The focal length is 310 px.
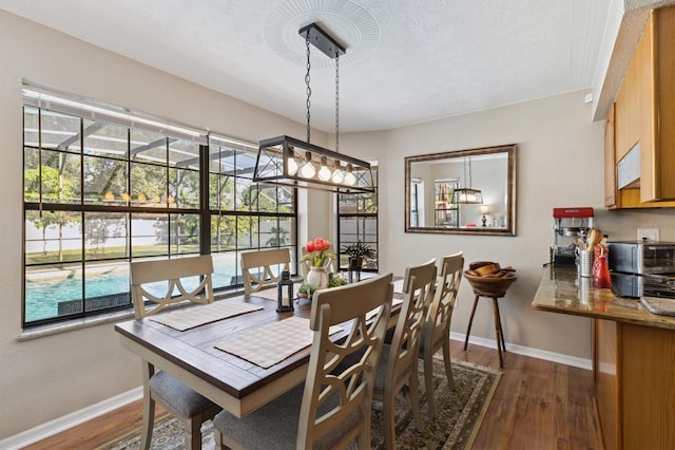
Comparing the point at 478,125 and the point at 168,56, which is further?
the point at 478,125

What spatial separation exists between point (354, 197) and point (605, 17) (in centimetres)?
281

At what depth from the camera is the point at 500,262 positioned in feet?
10.6

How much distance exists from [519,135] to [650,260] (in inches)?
61.9

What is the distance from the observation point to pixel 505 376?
2.63 m

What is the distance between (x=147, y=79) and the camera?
7.86ft

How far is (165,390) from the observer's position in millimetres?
1479

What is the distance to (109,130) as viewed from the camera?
7.53 ft

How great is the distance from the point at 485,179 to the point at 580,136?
85cm

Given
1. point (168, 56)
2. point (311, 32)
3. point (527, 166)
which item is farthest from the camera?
point (527, 166)

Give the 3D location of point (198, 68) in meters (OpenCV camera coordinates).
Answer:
(-1.08, -1.22, 2.43)

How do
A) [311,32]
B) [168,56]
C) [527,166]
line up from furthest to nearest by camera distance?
[527,166]
[168,56]
[311,32]

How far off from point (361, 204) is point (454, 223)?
3.91ft

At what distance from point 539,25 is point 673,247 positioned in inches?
65.1

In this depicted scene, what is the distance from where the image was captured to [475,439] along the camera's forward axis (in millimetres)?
1864

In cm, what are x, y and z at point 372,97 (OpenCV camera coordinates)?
(34, -122, 298)

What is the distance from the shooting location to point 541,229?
9.84ft

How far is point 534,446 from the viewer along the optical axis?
71.6 inches

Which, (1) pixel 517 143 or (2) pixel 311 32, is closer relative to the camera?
(2) pixel 311 32

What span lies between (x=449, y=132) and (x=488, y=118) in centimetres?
41

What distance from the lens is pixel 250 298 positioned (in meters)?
2.17

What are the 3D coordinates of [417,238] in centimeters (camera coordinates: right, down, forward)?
(96, 16, 374)

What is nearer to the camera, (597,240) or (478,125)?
(597,240)
